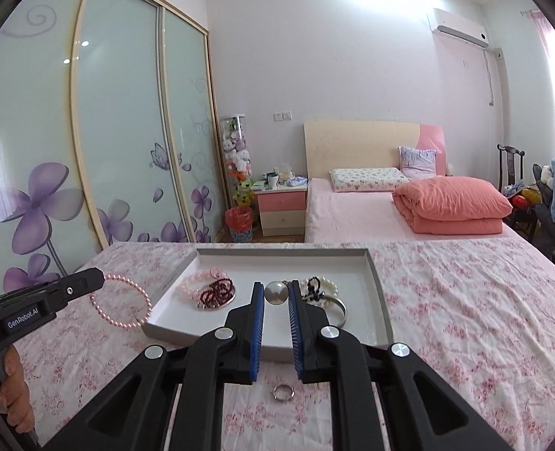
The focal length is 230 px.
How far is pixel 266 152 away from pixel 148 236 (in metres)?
1.44

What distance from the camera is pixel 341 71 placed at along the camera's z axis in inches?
71.26

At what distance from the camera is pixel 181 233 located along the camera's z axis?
162.7 centimetres

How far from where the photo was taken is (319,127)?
202.1 cm

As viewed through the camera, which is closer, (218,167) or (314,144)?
(314,144)

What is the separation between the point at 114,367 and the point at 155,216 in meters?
1.28

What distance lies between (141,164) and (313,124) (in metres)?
1.55

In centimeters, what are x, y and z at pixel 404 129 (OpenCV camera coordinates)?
(125.0, -94.9, 187.0)

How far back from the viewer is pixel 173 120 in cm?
145.0

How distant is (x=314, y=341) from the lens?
0.236 ft

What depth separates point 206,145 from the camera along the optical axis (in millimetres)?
1996

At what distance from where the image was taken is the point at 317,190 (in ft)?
6.09

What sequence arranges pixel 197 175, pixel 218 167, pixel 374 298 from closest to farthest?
1. pixel 374 298
2. pixel 197 175
3. pixel 218 167

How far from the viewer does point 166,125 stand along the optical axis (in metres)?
1.38

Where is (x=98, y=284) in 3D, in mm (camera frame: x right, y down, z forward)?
(-150, 48, 145)

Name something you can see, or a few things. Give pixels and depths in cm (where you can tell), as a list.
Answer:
- white tray (378, 283): 29.3 cm
- pearl pendant (276, 292): 13.1 cm
- pink bead bracelet (142, 298)

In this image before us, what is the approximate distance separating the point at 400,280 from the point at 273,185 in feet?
5.96

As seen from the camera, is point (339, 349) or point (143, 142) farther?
point (143, 142)
